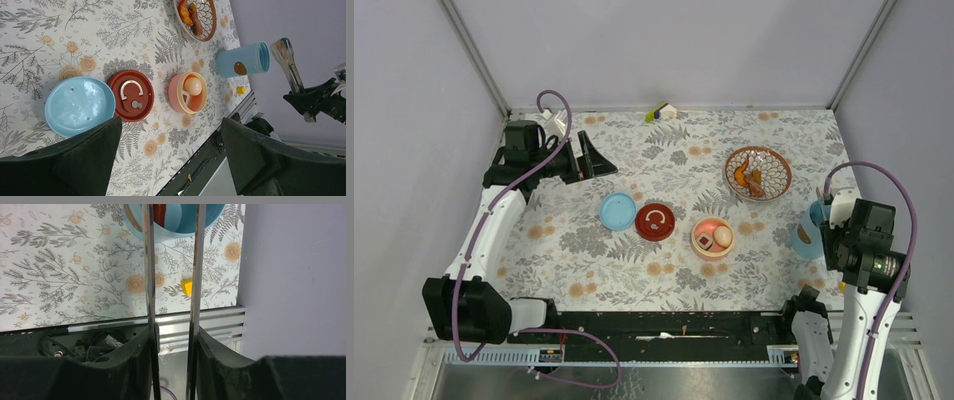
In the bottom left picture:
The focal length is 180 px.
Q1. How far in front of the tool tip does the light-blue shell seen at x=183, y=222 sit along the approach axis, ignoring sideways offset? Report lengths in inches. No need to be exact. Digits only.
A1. 9

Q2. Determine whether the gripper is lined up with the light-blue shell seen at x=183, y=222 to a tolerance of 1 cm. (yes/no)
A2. No.

